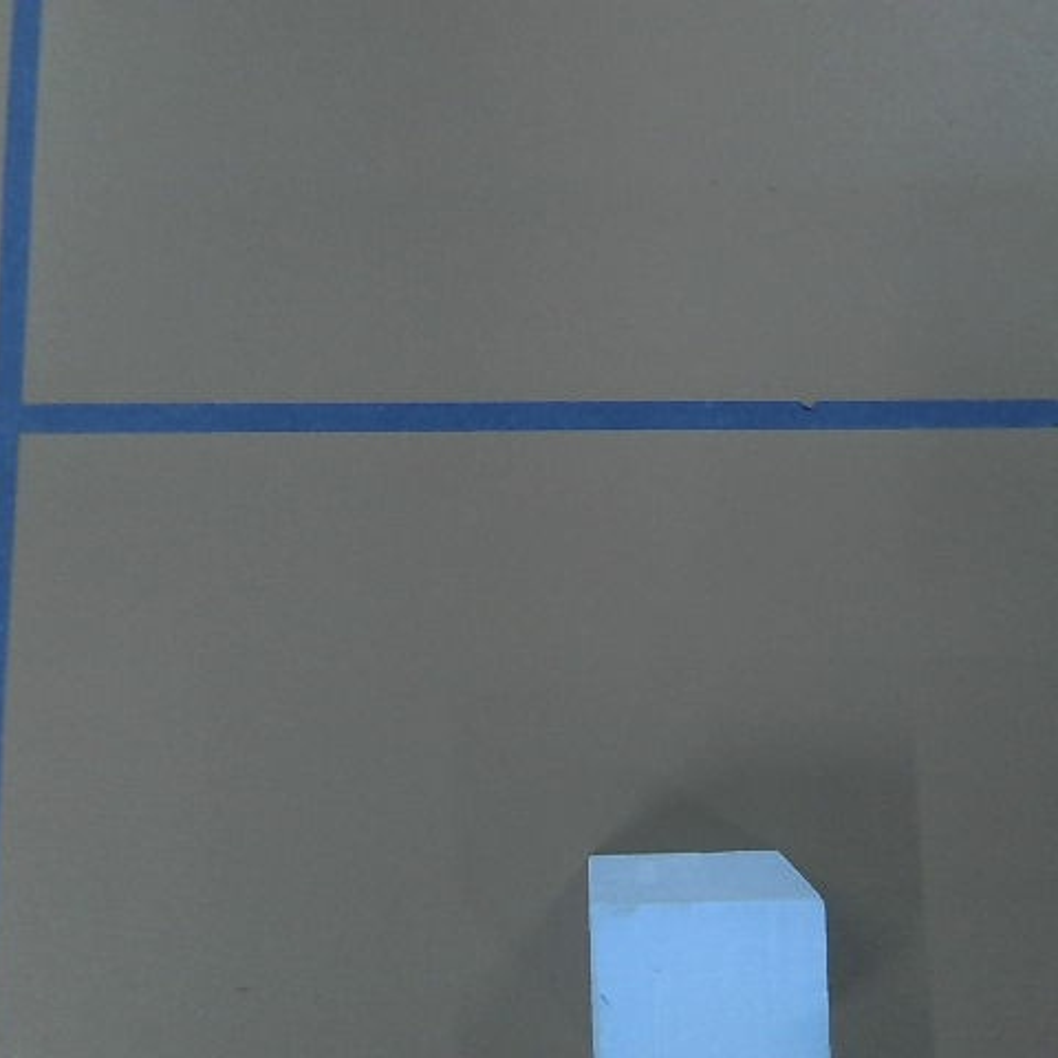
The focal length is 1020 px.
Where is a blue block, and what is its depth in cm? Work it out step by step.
Location: (706, 937)
Endpoints: (592, 959), (826, 953)
Span in the image = sqrt((826 - 592)^2 + (959 - 953)^2) = 234 px
Physical span: about 6.0 cm
Depth = focal length * physical span / span in the image = 1020 * 6.0 / 234 = 26.2 cm
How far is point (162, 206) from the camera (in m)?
0.35
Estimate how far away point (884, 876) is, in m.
0.34
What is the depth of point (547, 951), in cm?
33.1
